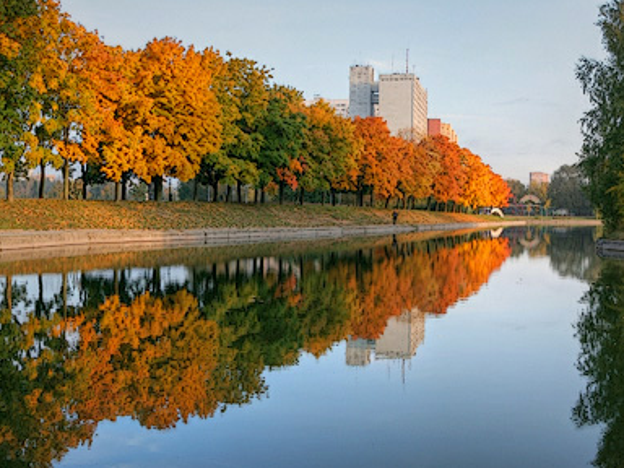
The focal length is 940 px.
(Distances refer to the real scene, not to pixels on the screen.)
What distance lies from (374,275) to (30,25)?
21.0 metres

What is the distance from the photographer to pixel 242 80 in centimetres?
5841

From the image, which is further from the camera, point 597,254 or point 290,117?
point 290,117

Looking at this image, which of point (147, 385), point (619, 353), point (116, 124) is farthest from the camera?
point (116, 124)

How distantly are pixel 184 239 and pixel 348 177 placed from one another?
35.4 metres

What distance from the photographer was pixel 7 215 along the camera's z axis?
3888 centimetres

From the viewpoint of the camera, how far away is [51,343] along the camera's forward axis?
44.3 ft

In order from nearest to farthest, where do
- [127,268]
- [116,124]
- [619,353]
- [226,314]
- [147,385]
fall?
[147,385] < [619,353] < [226,314] < [127,268] < [116,124]

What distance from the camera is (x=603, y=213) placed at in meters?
44.9

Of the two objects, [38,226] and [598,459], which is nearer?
[598,459]

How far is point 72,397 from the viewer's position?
10062mm

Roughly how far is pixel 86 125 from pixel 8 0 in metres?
6.94

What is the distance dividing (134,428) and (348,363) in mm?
4060

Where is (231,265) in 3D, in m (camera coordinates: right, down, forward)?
(-2.54, 0.98, 30.18)

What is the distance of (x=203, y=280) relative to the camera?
79.5 feet

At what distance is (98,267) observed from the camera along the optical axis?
2807cm

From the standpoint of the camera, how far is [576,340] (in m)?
14.5

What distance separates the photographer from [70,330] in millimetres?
14755

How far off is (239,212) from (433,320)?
3922 centimetres

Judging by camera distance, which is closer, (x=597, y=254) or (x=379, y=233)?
(x=597, y=254)

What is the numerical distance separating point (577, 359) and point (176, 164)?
126 ft

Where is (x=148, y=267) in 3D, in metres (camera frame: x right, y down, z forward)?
(-4.88, 0.97, 28.51)

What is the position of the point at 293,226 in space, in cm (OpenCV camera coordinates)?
(-114, -51, 5898)
